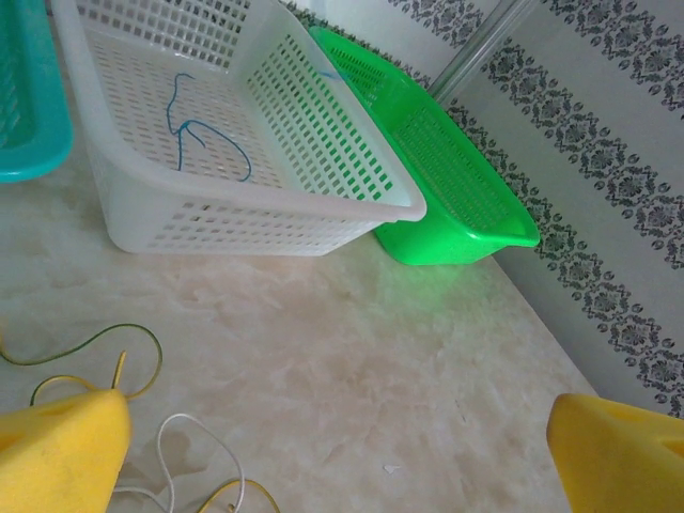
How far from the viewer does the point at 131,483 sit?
0.663 ft

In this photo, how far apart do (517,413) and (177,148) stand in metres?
0.427

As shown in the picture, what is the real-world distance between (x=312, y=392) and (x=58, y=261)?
0.184m

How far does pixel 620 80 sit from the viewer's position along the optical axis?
0.623 metres

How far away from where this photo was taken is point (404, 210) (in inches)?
12.78

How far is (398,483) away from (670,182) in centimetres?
58.5

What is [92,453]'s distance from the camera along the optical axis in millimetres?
82

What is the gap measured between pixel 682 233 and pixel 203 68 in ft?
2.199

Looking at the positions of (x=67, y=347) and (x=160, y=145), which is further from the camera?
(x=160, y=145)

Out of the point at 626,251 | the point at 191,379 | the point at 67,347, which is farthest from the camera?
the point at 626,251

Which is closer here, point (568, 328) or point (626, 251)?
point (626, 251)

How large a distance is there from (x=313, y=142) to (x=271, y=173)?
0.177 ft

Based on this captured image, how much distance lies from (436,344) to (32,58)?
38.4cm

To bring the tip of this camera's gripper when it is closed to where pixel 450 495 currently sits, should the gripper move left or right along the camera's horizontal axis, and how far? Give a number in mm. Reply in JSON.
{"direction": "right", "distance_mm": 86}

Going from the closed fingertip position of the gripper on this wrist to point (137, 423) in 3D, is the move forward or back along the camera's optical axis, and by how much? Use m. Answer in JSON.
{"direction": "forward", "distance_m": 0.126}

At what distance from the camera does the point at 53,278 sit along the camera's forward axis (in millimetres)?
242

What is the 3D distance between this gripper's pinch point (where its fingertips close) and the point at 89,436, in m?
0.050

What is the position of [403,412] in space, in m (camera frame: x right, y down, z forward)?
(0.056, 0.124, 0.341)

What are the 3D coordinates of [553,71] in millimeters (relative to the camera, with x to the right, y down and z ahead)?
(360, -311, 686)

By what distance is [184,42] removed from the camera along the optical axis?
18.08 inches

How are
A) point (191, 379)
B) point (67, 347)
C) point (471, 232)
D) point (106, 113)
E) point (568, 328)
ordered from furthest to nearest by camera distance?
point (568, 328) > point (471, 232) > point (191, 379) > point (67, 347) > point (106, 113)

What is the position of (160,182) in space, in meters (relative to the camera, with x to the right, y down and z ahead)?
(-0.080, -0.036, 0.191)

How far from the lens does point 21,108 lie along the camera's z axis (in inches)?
7.16

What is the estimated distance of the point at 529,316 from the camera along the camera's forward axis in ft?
2.027

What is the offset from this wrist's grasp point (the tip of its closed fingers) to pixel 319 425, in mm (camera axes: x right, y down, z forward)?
(-12, 79, 192)

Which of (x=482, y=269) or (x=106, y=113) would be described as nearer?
(x=106, y=113)

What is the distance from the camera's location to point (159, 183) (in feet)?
0.628
